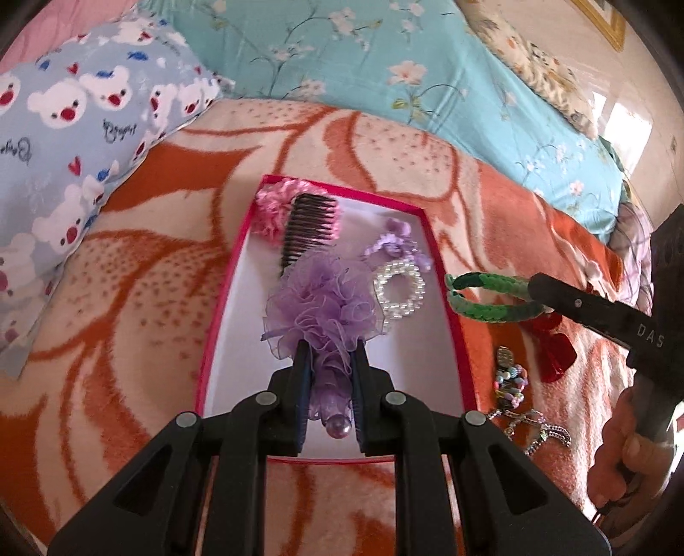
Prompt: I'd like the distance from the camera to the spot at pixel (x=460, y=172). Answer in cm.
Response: 41.7 cm

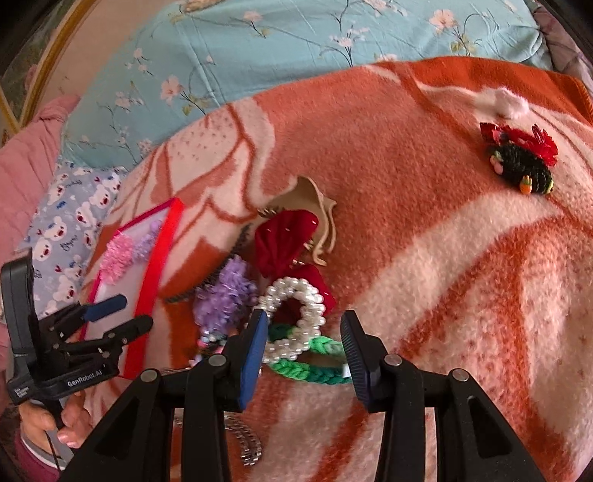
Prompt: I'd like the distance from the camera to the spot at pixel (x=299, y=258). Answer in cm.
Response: 19.5 cm

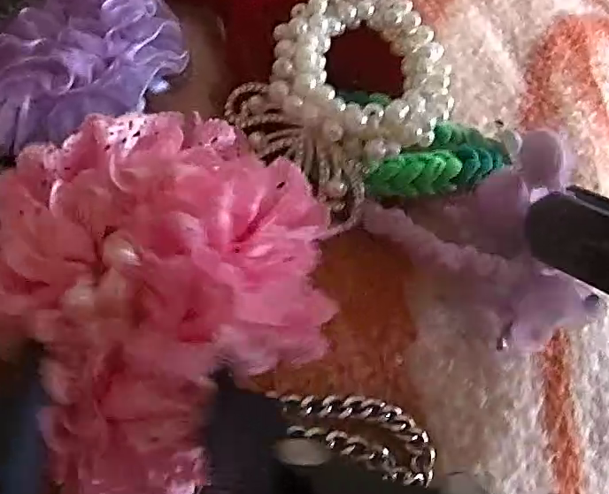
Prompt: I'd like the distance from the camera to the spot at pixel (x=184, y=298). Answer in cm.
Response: 10.2 cm

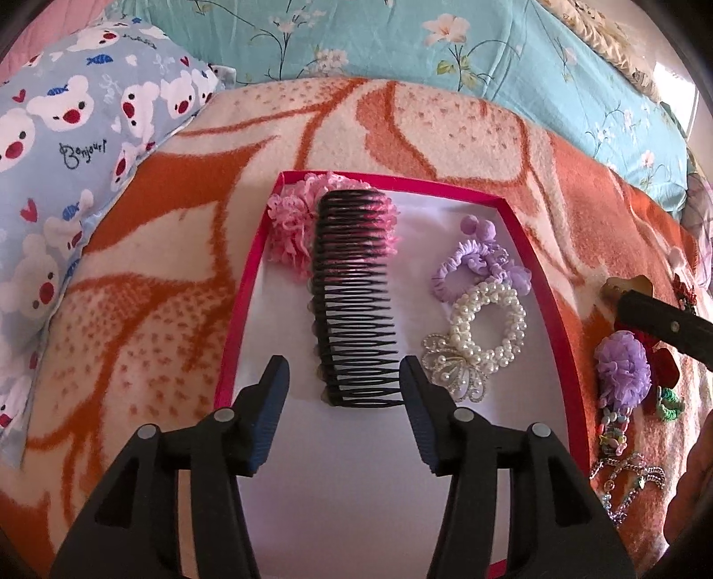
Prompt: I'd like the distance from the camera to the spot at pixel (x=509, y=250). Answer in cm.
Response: 20.5 cm

